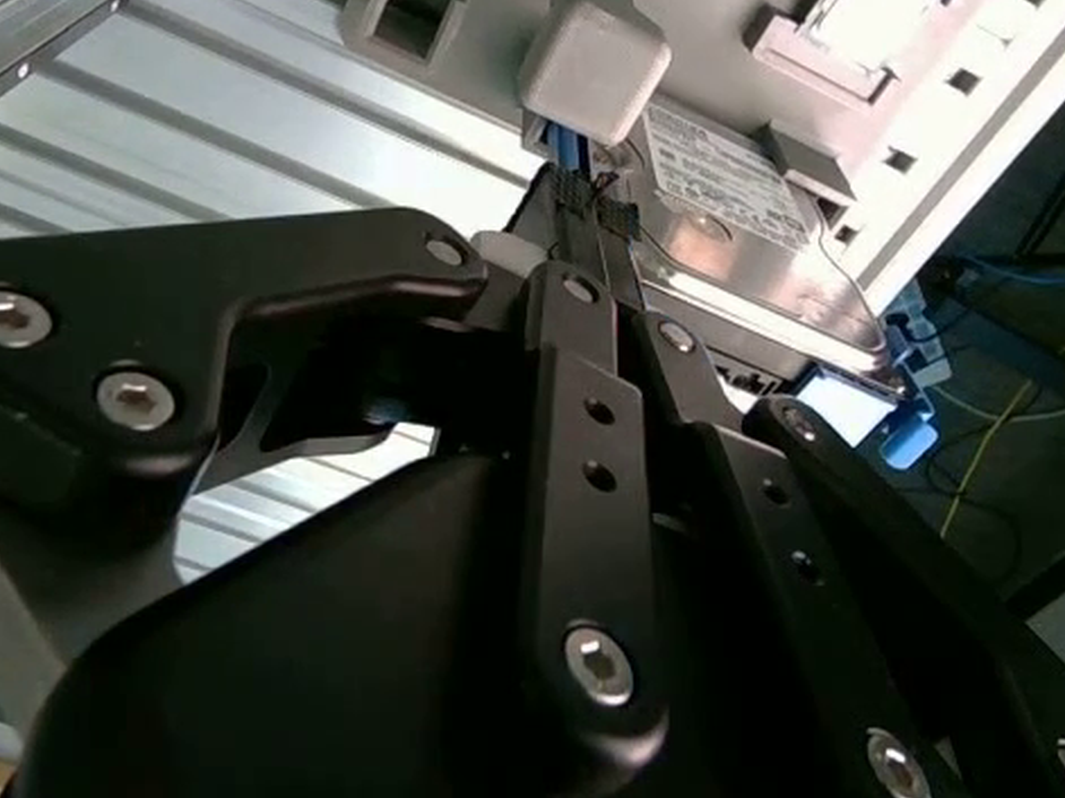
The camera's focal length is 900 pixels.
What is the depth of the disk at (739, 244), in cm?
26.8
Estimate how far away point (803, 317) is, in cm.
24.9
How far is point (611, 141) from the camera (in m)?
0.22
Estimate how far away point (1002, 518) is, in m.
1.61
